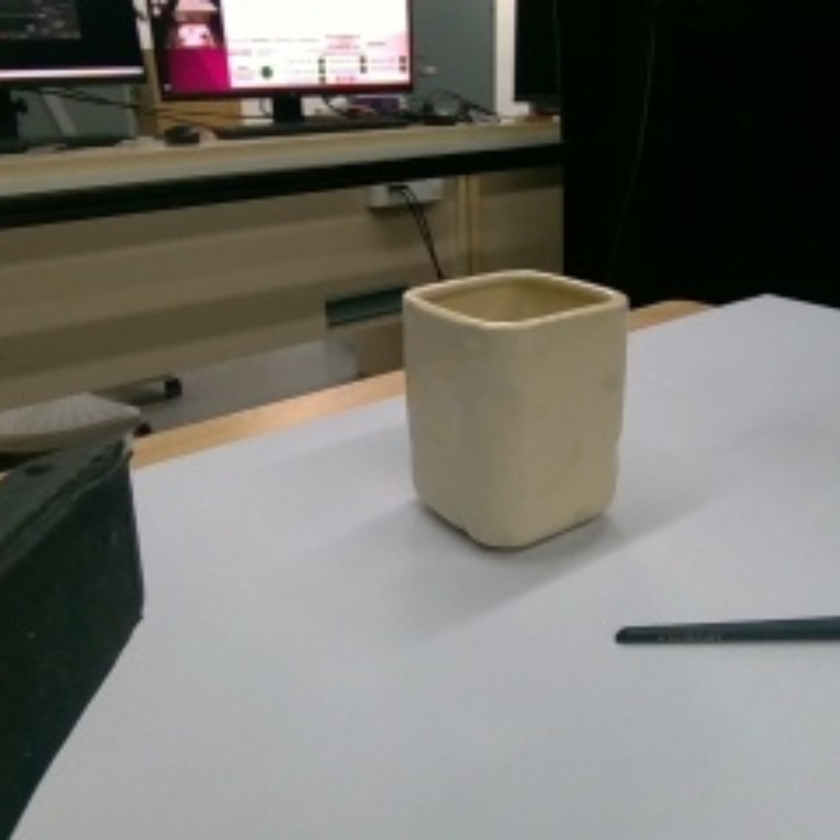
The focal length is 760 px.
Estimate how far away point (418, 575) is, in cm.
33.0
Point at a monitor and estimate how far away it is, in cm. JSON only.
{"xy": [278, 50], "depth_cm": 172.4}
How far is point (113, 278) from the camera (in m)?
1.382
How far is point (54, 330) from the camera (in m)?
1.360
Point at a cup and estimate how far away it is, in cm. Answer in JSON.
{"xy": [516, 334], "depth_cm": 29.5}
